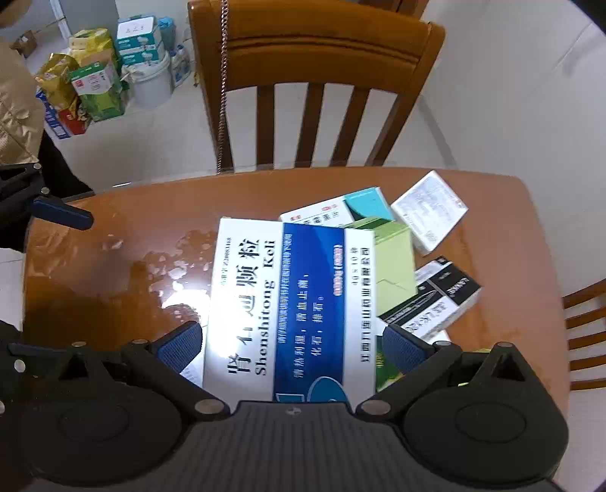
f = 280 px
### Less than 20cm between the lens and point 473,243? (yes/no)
No.

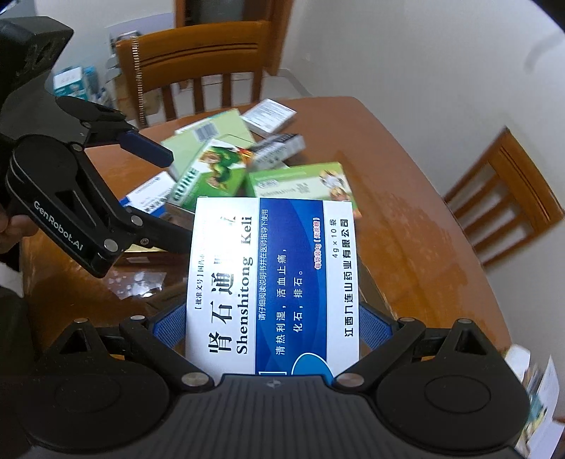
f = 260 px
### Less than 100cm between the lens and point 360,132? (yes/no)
Yes.

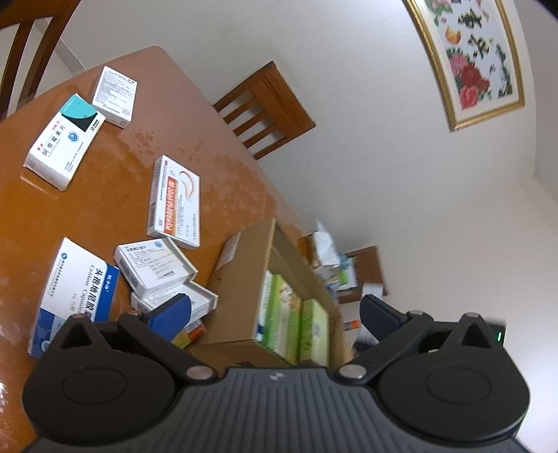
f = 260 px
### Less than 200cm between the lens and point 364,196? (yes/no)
Yes.

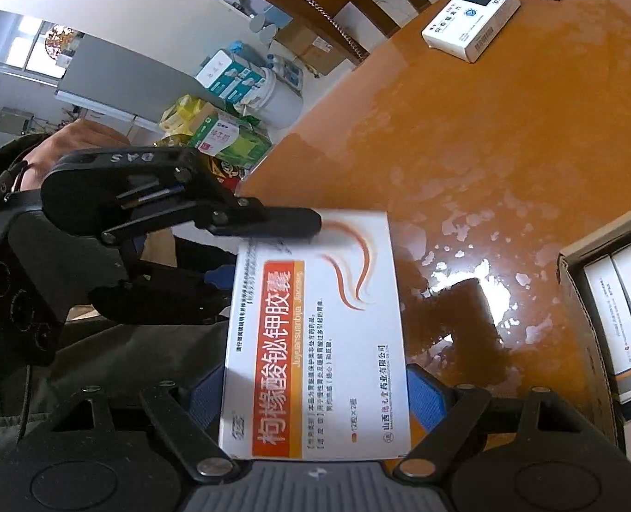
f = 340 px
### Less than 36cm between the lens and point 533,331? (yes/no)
Yes.

